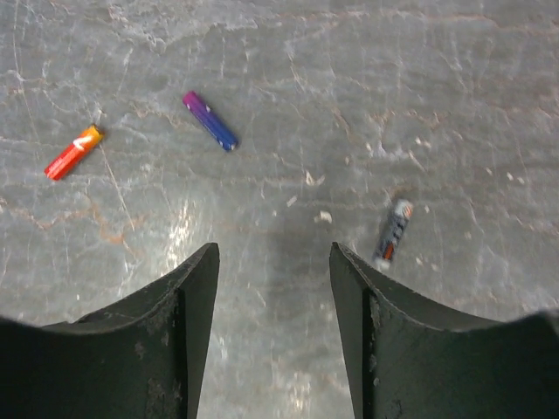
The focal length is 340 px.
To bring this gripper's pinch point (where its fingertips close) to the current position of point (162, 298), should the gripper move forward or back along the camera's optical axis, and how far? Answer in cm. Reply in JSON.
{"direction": "back", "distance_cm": 6.1}

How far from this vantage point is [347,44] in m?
0.215

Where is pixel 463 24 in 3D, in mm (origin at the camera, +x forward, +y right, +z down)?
(213, 117, -117)

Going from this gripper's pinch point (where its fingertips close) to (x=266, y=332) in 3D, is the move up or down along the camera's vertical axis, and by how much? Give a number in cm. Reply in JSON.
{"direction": "down", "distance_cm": 5.9}

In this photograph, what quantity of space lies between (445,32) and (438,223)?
0.120m

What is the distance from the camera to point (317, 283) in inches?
8.41

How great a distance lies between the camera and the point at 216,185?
21.7cm

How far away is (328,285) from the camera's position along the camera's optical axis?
21.3 centimetres

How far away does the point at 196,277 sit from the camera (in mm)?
109

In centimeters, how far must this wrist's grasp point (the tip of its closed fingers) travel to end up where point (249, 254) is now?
6.8

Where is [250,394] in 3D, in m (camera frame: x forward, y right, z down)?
(0.214, -0.017, 0.117)

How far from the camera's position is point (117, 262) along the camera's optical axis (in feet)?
0.715

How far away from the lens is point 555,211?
209mm

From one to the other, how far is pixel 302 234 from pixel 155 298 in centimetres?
13.5

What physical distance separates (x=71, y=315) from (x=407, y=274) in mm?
216

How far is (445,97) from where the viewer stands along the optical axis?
0.213 metres

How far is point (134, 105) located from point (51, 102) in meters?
0.056

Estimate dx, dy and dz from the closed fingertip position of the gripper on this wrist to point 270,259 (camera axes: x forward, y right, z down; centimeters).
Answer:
(6.5, -0.3, 1.3)

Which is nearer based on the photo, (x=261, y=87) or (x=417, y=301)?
(x=417, y=301)

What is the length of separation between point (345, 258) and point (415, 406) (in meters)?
0.058

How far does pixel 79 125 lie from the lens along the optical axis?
0.722ft

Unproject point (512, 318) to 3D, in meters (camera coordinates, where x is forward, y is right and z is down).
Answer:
(0.209, 0.145, 0.067)

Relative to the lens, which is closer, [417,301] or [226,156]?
[417,301]

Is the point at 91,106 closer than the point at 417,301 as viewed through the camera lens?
No

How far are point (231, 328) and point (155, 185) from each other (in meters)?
0.103
